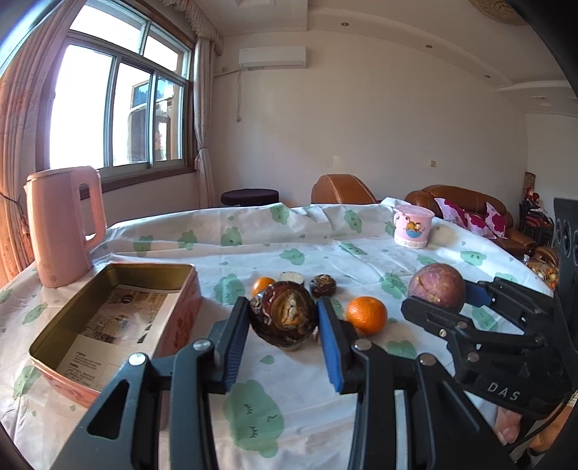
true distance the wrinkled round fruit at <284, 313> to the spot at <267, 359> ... 11.1 cm.
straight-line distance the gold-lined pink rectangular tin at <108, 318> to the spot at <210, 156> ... 257.1 cm.
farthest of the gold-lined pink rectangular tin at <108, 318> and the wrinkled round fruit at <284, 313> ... The gold-lined pink rectangular tin.
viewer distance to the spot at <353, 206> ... 54.4 cm.
